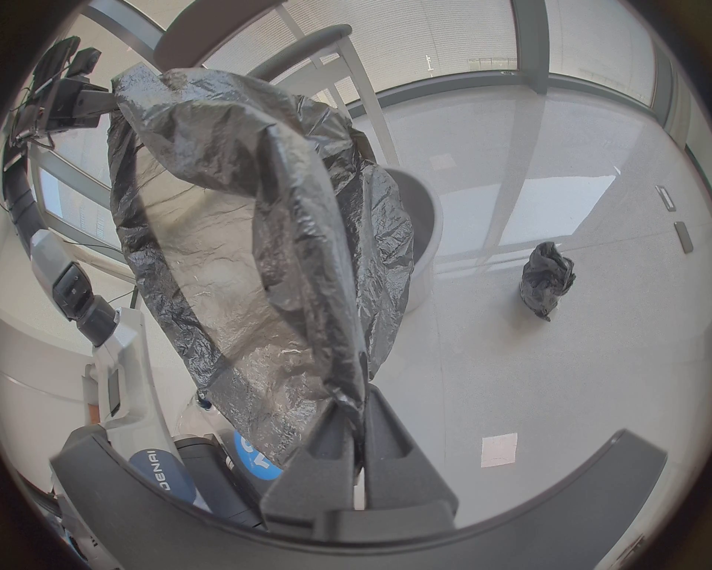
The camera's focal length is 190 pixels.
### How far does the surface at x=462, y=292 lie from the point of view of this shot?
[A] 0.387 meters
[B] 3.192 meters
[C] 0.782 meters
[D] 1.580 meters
A

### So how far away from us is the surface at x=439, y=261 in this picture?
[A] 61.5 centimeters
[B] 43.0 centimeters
B

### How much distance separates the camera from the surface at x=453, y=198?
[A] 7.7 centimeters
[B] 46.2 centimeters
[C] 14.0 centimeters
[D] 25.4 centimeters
B

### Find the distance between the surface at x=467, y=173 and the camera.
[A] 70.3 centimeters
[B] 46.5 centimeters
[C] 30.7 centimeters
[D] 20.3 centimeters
B

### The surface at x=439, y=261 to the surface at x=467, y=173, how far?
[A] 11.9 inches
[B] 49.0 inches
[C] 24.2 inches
A

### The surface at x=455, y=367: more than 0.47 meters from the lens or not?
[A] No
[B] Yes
A

